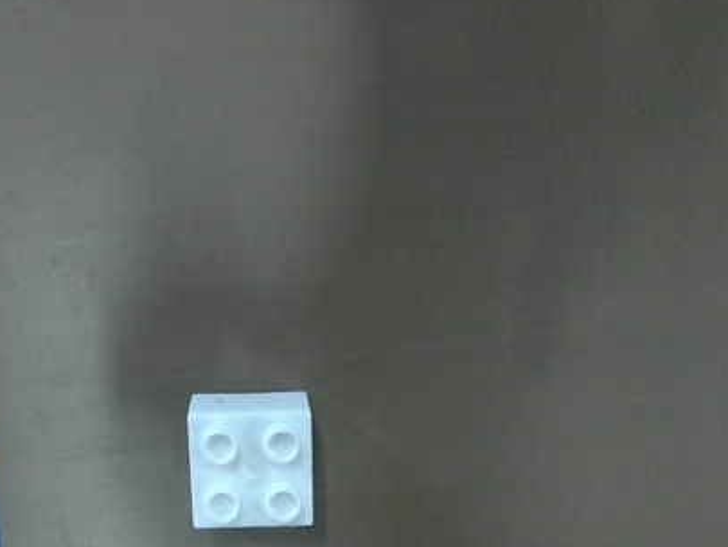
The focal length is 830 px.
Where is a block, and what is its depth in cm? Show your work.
Position in the image: (248, 439)
Opposite edges: (248, 395), (251, 526)
Apparent size = sqrt((251 - 248)^2 + (526 - 395)^2) = 131 px
True size ≈ 3.5 cm
Distance from the camera = focal length * true size / apparent size = 830 * 3.5 / 131 = 22.2 cm
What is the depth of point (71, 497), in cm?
24.0
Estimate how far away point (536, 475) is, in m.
0.24
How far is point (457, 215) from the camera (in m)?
0.22
